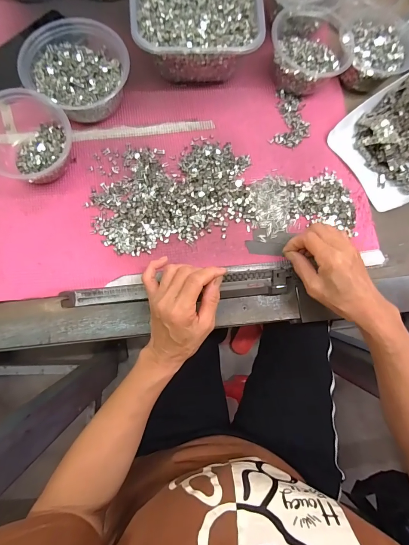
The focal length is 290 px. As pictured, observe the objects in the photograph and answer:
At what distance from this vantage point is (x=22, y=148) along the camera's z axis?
1.304ft

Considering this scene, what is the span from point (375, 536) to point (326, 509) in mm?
41

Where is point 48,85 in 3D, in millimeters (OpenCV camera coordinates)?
(-204, -245, 383)

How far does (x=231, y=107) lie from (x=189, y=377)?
1.534 feet

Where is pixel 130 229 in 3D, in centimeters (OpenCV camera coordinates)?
(-9.8, -5.7, 38.7)

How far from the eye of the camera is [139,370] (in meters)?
0.351

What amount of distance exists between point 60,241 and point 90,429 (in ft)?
0.773

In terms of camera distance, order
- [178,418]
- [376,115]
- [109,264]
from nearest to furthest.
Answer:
[109,264]
[376,115]
[178,418]

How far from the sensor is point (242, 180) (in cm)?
41.5

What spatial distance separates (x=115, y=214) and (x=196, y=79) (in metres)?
0.238

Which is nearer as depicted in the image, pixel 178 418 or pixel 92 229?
pixel 92 229

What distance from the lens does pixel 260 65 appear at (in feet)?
1.477

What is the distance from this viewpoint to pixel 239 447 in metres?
0.427

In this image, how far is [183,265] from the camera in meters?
0.336

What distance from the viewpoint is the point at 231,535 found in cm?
25.6

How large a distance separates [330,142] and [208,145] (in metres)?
0.183

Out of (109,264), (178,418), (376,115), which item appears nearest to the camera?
(109,264)

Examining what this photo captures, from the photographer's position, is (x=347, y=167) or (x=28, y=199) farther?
(x=347, y=167)

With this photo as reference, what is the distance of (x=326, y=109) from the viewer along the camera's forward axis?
0.446 meters

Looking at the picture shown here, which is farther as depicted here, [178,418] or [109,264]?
[178,418]

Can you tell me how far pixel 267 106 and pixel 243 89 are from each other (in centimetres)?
4.5

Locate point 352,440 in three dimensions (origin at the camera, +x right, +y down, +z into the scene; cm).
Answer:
(50.2, 56.9, 98.9)

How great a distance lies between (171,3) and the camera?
40.2 centimetres
